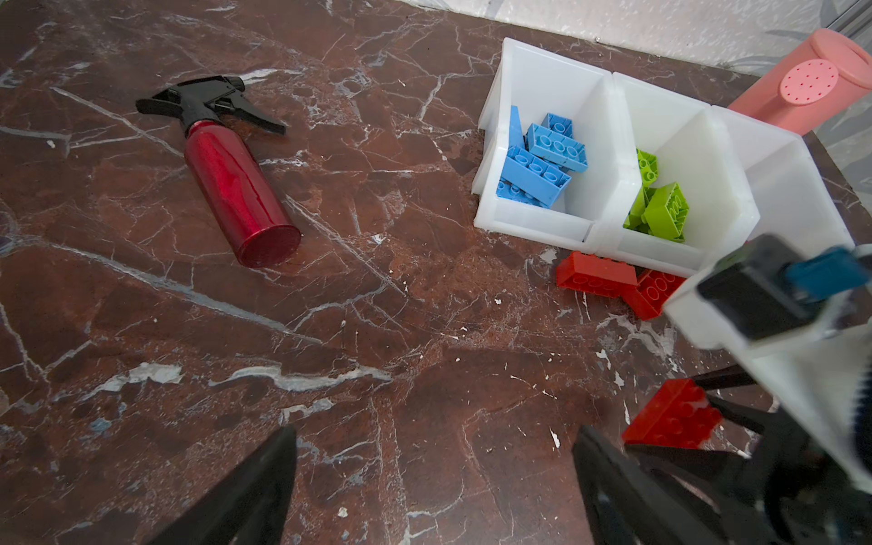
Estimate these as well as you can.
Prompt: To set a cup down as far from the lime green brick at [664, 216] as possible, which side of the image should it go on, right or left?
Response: left

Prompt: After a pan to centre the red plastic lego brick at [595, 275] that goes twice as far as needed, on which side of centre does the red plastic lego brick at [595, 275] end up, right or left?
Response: left

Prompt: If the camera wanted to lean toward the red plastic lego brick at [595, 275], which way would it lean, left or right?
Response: right

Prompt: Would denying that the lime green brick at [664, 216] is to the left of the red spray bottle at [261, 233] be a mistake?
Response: no

